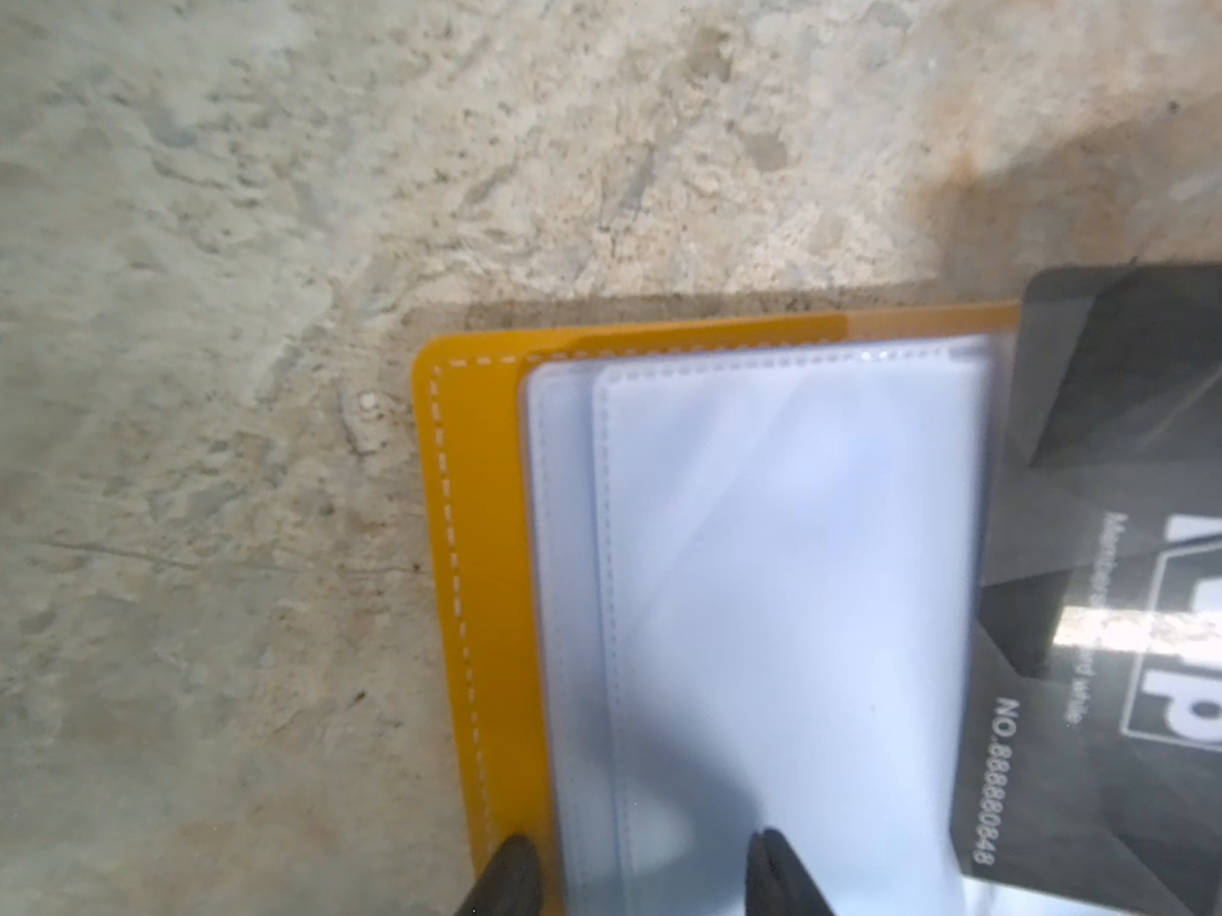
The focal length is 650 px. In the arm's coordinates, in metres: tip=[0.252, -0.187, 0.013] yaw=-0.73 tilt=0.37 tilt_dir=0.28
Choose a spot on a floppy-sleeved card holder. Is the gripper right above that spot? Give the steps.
Floppy-sleeved card holder: pixel (485, 577)
Where the gripper would land: (647, 854)
Gap right in the image ≈ -0.022 m
Gap up in the image ≈ 0.041 m
Image right, in the arm's axes = (cos(yaw), sin(yaw)) = (cos(-0.73), sin(-0.73)) = (0.745, -0.667)
Image up, in the arm's axes = (-sin(yaw), cos(yaw)) = (0.667, 0.745)
Move = gap right · image right + gap up · image up = -0.022 · (0.745, -0.667) + 0.041 · (0.667, 0.745) = (0.011, 0.045) m
Goal = tip + move = (0.252, -0.187) + (0.011, 0.045) = (0.263, -0.142) m
Distance to move = √(0.011² + 0.045²) = 0.046 m
Lined up (within 0.02 m)? 0.046 ≥ 0.02, so no
